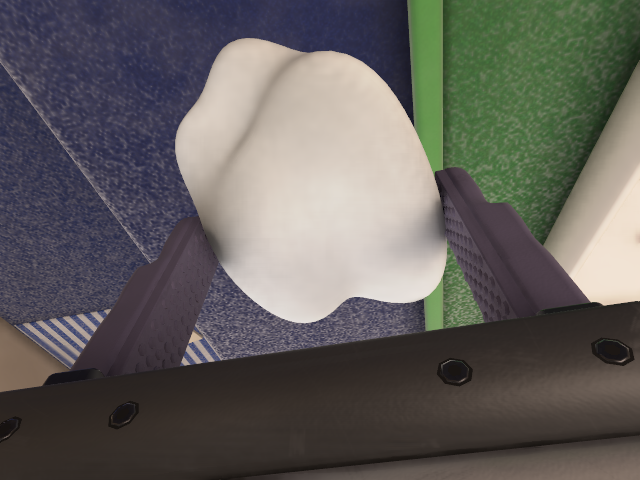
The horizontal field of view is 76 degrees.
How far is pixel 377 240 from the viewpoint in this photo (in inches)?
5.35

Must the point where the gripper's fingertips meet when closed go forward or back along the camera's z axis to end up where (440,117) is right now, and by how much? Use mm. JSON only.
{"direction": "forward", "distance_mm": 143}

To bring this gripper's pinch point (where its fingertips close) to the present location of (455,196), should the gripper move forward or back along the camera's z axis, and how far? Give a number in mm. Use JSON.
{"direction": "back", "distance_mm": 28}

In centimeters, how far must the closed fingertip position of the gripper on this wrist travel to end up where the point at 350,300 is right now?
34.5

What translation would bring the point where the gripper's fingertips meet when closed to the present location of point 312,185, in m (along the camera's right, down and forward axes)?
(-0.002, -0.007, -0.035)

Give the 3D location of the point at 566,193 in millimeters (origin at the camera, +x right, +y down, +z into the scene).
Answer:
(217, -41, 361)

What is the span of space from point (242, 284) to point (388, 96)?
3.68 inches

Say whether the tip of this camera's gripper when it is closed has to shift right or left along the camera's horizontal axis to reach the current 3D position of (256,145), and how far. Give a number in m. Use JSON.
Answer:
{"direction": "left", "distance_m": 0.017}

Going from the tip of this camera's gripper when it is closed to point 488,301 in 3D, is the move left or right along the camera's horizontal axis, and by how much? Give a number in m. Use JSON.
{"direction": "right", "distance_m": 0.041}

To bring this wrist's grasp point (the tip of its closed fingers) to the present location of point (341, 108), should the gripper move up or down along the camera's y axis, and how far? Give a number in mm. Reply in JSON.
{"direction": "up", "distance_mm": 23}

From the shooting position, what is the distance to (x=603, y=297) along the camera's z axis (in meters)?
0.458

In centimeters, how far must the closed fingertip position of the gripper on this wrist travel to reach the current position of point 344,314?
36.8

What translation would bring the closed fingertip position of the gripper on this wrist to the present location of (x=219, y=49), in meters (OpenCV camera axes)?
(-0.070, -0.123, 0.131)

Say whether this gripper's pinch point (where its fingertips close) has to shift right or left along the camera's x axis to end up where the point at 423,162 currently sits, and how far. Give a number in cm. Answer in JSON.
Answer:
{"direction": "right", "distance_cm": 2.9}

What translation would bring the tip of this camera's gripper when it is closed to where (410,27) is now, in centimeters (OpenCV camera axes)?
(5.7, -12.5, 10.5)

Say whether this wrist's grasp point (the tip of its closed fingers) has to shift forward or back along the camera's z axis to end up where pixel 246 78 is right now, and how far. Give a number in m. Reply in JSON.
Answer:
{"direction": "back", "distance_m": 0.047}

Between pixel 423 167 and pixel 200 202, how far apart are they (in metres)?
0.073

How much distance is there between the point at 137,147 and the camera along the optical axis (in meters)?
0.334

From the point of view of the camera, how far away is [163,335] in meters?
0.110

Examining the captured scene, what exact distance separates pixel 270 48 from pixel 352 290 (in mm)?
95
